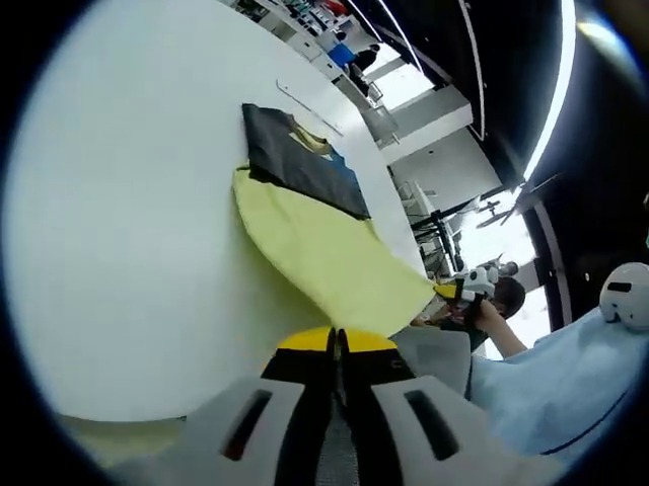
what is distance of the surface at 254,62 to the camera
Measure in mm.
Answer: 371 mm
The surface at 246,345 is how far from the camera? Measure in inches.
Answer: 6.4 in
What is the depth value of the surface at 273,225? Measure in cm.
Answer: 23.6 cm
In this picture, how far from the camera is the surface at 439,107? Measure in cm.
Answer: 342.3 cm
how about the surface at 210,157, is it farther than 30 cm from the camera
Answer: no
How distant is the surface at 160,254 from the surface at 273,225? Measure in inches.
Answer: 5.2 in
